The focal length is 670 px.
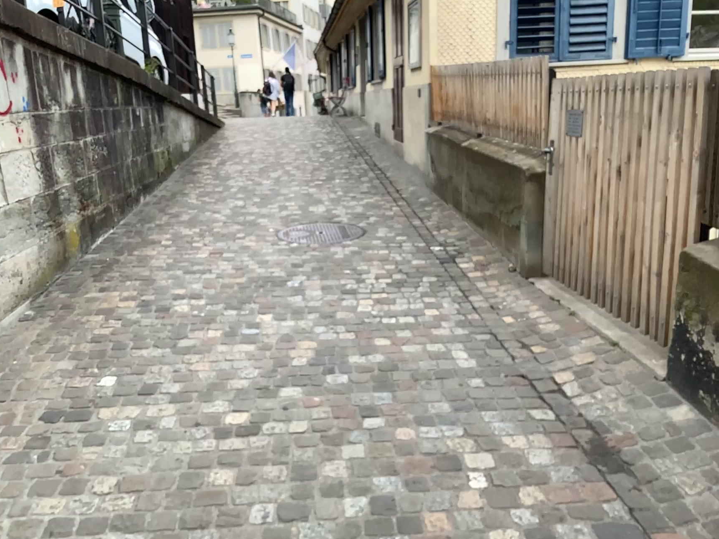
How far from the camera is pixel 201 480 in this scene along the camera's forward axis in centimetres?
229

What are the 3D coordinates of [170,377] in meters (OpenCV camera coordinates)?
(-0.86, 0.49, 3.04)

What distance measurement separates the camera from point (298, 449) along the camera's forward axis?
2.49 m

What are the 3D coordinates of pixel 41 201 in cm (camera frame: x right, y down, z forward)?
(-198, -42, 418)

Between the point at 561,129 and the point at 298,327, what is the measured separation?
1.88m

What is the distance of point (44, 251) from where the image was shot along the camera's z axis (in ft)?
13.7

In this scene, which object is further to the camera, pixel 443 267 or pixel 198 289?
pixel 443 267

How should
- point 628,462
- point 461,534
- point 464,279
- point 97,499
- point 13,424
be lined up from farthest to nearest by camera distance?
point 464,279 → point 13,424 → point 628,462 → point 97,499 → point 461,534

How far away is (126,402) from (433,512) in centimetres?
140

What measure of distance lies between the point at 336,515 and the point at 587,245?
220 cm

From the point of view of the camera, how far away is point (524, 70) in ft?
14.4

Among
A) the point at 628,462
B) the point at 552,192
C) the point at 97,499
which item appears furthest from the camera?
the point at 552,192

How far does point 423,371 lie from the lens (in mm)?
3141

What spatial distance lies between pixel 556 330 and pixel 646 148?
104 cm

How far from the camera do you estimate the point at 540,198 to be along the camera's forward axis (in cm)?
411

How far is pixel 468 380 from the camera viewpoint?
3.04 meters

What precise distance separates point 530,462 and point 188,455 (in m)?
1.23

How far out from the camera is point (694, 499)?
7.08 ft

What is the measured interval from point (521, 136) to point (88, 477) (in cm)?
341

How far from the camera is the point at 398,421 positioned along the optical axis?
2688 mm

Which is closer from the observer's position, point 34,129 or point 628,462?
point 628,462

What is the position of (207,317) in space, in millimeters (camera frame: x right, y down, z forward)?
(-849, 270, 3761)

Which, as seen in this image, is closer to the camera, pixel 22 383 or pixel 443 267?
pixel 22 383
